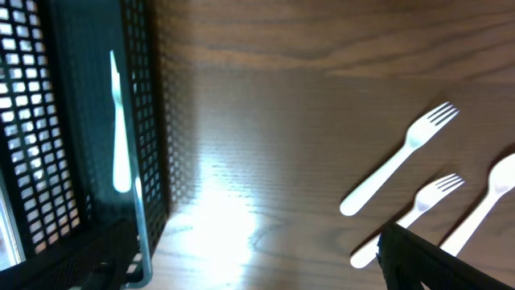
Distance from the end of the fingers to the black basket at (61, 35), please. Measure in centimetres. 30.5 centimetres
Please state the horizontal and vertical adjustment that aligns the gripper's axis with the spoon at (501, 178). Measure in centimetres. right: 27.4 centimetres / down: 8.4 centimetres
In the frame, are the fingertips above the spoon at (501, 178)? no
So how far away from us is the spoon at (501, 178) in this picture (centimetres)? 28.9 centimetres
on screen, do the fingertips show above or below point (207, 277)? above
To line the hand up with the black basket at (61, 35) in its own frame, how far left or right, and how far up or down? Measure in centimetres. left: 20.3 centimetres / up: 6.2 centimetres
